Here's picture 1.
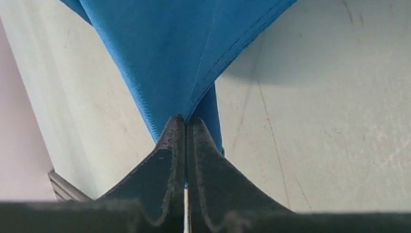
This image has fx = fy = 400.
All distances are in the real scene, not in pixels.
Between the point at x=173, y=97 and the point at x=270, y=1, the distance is 2.2 in.
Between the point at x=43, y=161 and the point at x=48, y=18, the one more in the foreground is the point at x=48, y=18.
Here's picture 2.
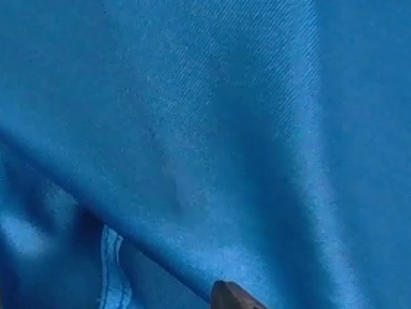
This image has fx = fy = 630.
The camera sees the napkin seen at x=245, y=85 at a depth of 7.1 in.
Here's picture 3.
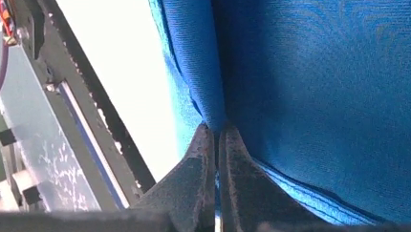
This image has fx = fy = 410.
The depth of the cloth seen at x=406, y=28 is 3.7 in.
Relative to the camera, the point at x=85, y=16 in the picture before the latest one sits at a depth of 6.6 in.
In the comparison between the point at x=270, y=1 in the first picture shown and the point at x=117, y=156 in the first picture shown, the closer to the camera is the point at x=270, y=1 in the first picture shown.
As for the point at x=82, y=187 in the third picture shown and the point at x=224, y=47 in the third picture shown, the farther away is the point at x=82, y=187 in the third picture shown.
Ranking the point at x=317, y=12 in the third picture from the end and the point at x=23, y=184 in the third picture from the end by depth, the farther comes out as the point at x=23, y=184 in the third picture from the end.
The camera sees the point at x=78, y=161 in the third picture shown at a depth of 16.0 in.
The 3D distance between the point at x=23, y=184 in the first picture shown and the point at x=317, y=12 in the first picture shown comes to 33.6 in.
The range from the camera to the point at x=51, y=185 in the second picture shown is 7.0 in.
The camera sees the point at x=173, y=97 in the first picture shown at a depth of 6.5 in.
